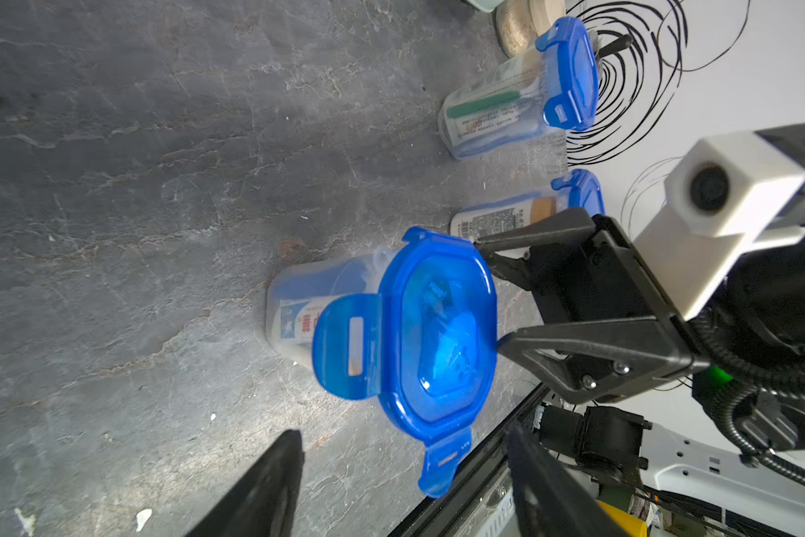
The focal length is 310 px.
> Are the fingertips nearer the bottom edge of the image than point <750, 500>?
no
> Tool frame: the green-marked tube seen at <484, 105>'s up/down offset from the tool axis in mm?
84 up
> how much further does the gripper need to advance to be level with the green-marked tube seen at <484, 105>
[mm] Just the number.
289
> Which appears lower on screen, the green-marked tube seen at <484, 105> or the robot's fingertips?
the robot's fingertips
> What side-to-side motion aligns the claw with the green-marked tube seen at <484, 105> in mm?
83 right
